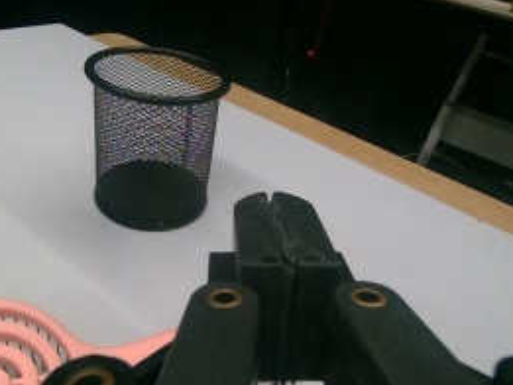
- I need the width of the cup @ (154, 183).
- 8 cm
- Give the true size of the cup @ (154, 183) along its longest axis.
- 13 cm
- What depth would a depth sensor at the camera report for the cup @ (154, 183)?
- 27 cm
